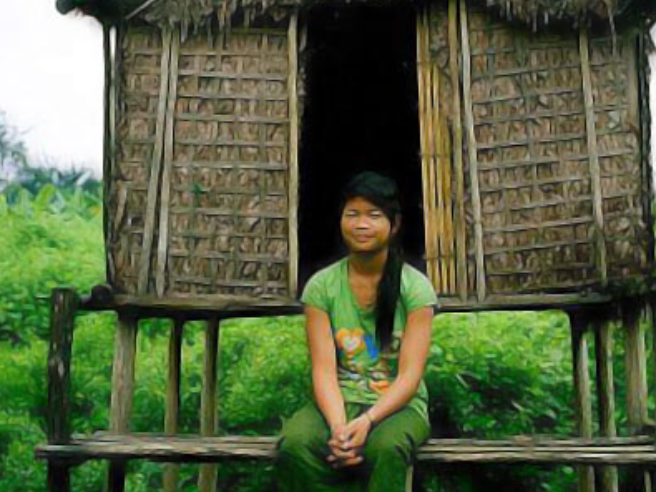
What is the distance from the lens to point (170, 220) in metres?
6.63

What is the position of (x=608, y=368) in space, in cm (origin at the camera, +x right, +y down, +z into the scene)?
(185, 80, 784)

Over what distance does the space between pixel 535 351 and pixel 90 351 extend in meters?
4.48

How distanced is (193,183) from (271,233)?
0.51 meters

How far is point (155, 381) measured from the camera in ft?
36.8

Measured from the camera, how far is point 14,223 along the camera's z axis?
14.5 meters

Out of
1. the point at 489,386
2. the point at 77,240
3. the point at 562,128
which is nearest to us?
the point at 562,128

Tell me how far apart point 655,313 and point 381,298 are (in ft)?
4.86

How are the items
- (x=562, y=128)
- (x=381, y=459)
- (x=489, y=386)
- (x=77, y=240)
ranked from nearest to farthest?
(x=381, y=459)
(x=562, y=128)
(x=489, y=386)
(x=77, y=240)

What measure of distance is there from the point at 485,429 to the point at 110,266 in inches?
144

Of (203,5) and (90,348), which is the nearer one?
(203,5)

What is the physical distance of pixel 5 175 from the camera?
61.6 ft

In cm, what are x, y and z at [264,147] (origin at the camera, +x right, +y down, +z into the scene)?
(-35, -55, 663)

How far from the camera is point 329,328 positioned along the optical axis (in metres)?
5.58

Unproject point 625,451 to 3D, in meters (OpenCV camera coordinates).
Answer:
(1.47, 1.01, 5.90)

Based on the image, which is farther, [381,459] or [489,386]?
[489,386]

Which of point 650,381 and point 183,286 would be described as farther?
point 650,381

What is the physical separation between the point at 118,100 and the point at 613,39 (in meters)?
2.75

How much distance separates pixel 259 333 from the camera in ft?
36.7

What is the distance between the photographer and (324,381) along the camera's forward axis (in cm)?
544

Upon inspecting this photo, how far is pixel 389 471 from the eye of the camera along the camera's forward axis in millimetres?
5291

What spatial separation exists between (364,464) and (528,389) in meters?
4.39

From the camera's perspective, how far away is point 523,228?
6.53 meters
